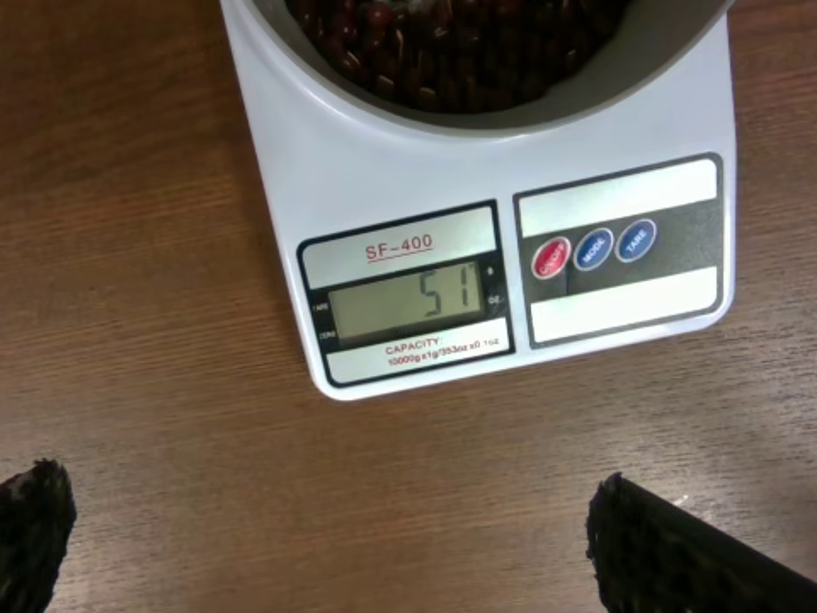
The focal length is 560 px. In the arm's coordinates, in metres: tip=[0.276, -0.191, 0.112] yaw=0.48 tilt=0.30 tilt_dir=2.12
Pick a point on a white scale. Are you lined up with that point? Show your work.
White scale: at (628, 298)
Where the gripper would land: (345, 358)
Error right in the image ≈ 0.099 m
Error up in the image ≈ 0.023 m
Image right, in the arm's axes = (cos(yaw), sin(yaw)) = (cos(0.48), sin(0.48)) = (0.887, 0.462)
Image up, in the arm's axes = (-sin(yaw), cos(yaw)) = (-0.462, 0.887)
Move = error right × image right + error up × image up = 0.099 × (0.887, 0.462) + 0.023 × (-0.462, 0.887) = (0.077, 0.066) m
New position = tip + move = (0.276, -0.191) + (0.077, 0.066) = (0.353, -0.125) m
Distance to move = √(0.077² + 0.066²) = 0.101 m
Lined up (within 0.02 m)? 0.101 ≥ 0.02, so no
